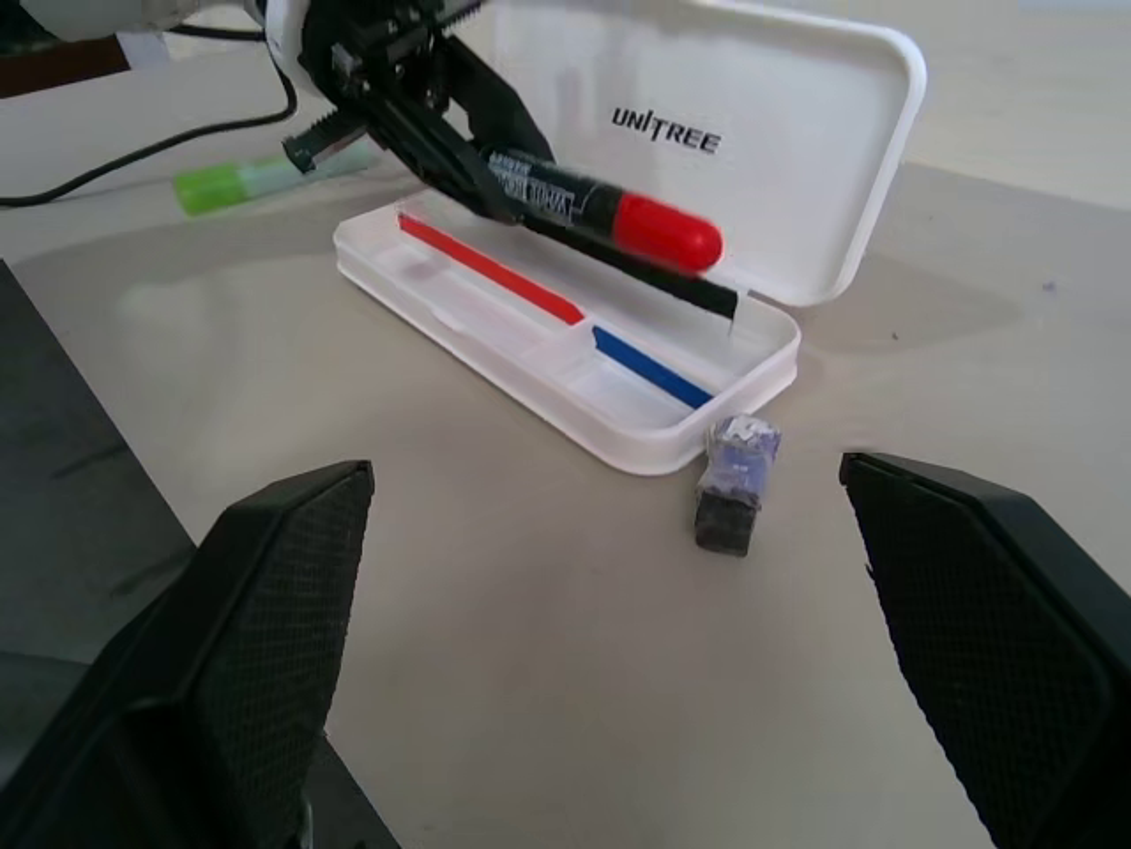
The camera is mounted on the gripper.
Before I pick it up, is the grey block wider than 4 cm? No
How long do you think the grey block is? 4.0 cm
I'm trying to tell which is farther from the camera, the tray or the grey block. The tray
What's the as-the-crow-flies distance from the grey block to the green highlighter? 32.4 cm
